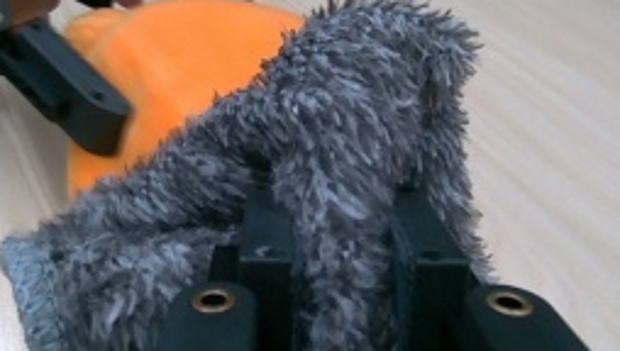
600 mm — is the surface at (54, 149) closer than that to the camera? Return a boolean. true
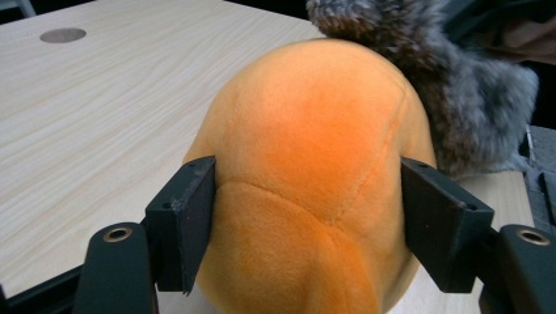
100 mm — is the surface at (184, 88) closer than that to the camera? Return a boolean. false
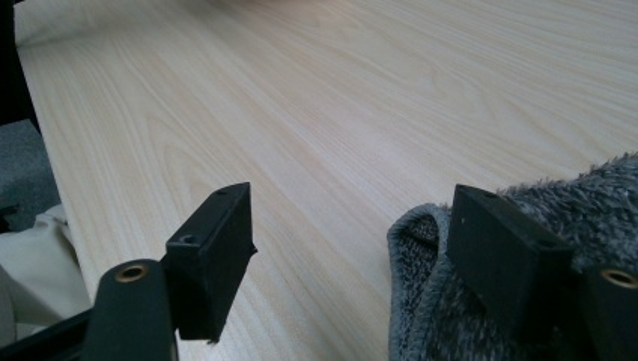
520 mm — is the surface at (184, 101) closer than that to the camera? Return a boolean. true
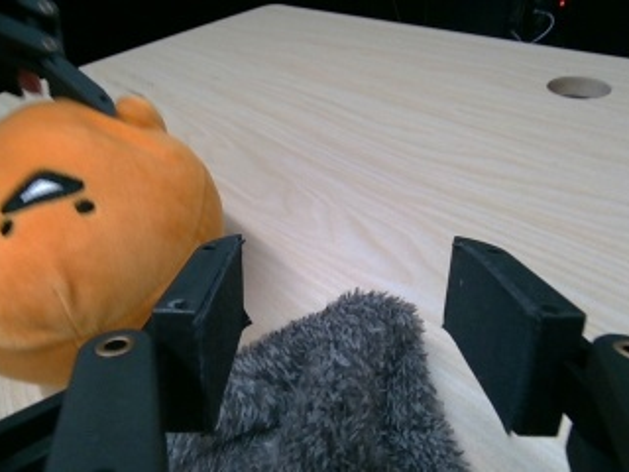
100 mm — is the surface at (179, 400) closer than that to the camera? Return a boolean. true
